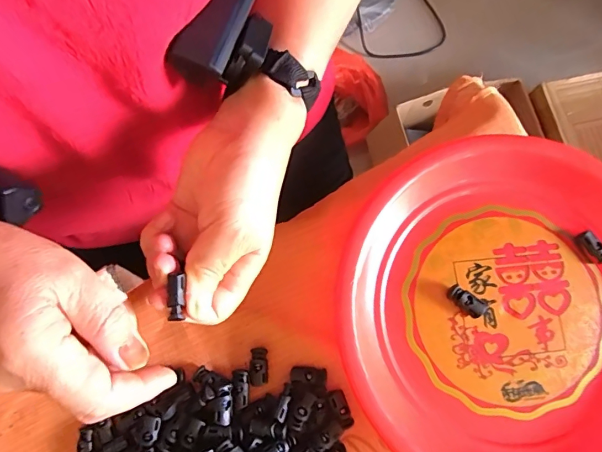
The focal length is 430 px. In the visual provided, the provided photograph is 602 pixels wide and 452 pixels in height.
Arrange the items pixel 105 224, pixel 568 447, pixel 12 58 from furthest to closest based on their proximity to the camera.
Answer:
pixel 105 224 → pixel 568 447 → pixel 12 58

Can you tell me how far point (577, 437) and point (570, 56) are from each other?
1.071 metres

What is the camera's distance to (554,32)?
3.595ft

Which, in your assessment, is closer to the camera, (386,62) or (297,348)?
(297,348)

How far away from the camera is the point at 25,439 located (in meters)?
0.320

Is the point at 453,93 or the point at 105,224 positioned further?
the point at 453,93

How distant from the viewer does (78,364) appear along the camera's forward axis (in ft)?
0.672

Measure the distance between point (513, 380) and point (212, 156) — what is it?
26.8 centimetres

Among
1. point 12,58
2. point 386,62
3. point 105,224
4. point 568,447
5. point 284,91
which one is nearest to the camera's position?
point 12,58

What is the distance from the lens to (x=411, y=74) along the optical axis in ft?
4.132

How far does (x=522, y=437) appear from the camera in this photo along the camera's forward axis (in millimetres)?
311

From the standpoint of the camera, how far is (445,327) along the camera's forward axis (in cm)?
32.4

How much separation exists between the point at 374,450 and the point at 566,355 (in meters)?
0.161

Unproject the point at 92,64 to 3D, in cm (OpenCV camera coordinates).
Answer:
(-11.7, -9.1, 24.3)

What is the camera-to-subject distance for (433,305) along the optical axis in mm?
327

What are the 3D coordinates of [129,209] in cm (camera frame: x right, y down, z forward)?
(-14.1, -1.3, 35.4)

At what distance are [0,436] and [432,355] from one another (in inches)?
12.86

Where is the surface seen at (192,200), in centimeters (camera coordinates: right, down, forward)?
(-7.1, -1.6, 28.1)

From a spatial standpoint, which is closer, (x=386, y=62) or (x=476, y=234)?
(x=476, y=234)

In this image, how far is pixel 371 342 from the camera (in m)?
0.313

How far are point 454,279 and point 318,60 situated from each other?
0.189m

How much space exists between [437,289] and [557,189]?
0.126m

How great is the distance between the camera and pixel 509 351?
1.054ft
